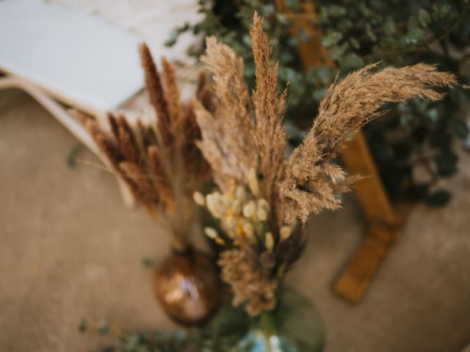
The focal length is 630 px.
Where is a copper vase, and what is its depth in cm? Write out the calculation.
Location: (188, 287)
Opposite edges: (181, 252), (194, 325)
Apparent size = √((194 - 181)² + (325 - 252)²) = 74 px
Actual size ≈ 13.4 cm
Distance from the camera = focal length × actual size / apparent size = 630 × 13.4 / 74 = 114.1 cm
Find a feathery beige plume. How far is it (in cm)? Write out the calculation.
Location: (267, 113)
Opposite edges: (255, 12), (275, 213)
Apparent size = √((275 - 255)² + (213 - 12)²) = 202 px
Actual size ≈ 24.2 cm
Distance from the camera = focal length × actual size / apparent size = 630 × 24.2 / 202 = 75.5 cm
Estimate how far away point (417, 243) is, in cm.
129.2
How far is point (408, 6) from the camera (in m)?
1.001
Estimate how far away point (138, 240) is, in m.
1.302
